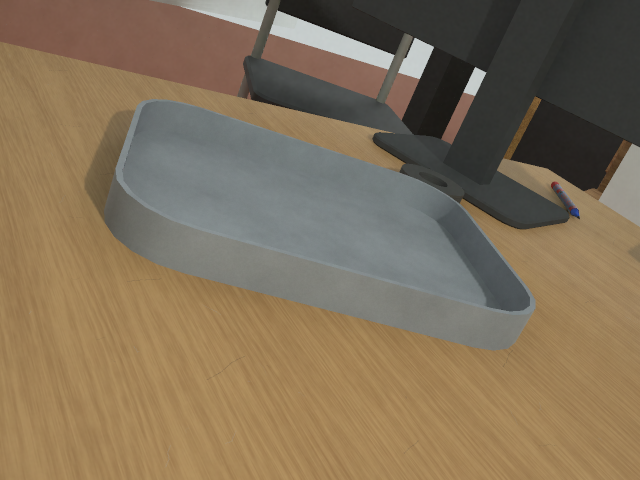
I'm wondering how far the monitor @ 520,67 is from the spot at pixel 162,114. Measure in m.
Approx. 0.405 m.
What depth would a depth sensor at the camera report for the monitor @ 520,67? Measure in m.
Approx. 0.745 m.
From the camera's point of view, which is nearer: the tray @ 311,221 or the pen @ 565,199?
The tray.
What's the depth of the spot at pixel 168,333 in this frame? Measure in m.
Approx. 0.327 m.
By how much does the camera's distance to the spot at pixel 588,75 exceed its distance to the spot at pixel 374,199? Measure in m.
Approx. 0.110 m.
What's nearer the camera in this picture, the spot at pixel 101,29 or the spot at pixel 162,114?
The spot at pixel 162,114.
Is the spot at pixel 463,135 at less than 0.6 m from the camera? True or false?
False.
